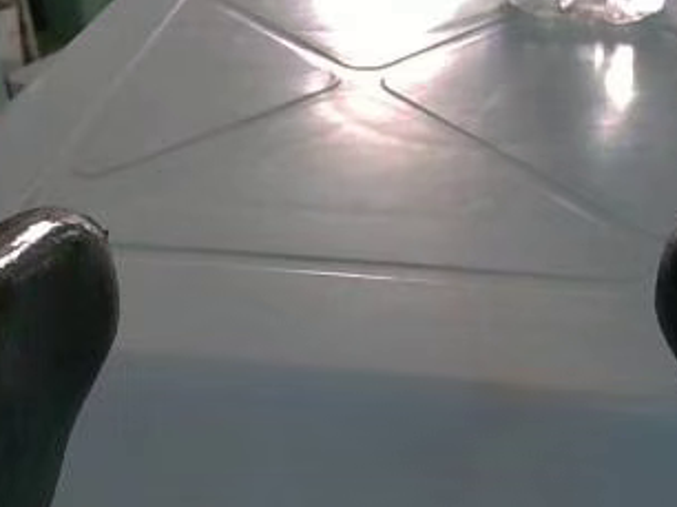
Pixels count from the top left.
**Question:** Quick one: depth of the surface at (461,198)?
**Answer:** 20.7 cm.

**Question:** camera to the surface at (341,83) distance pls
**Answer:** 26.3 cm.

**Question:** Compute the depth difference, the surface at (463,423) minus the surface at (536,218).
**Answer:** -4.8 cm.

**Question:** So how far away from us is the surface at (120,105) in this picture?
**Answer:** 24.9 cm.

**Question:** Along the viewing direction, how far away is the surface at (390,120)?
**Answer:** 24.1 cm.

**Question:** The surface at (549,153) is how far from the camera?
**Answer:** 22.6 cm.

